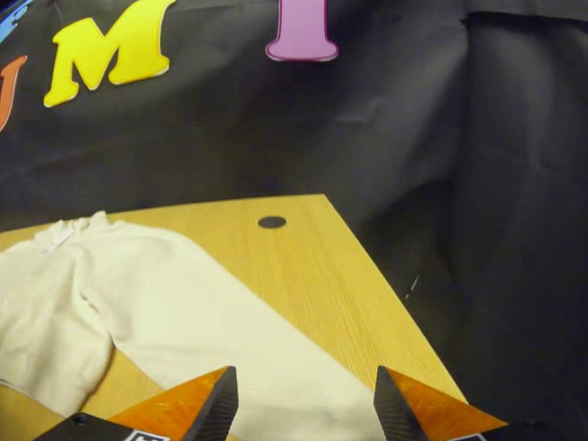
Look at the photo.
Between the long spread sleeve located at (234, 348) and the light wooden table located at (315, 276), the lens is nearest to the long spread sleeve.
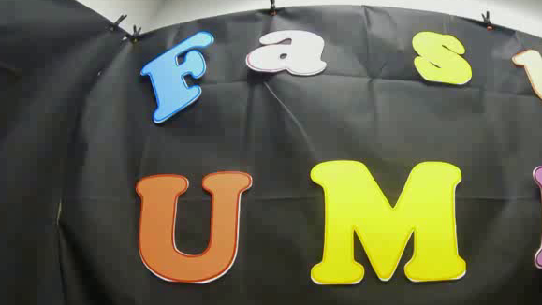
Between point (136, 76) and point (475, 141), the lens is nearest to point (475, 141).
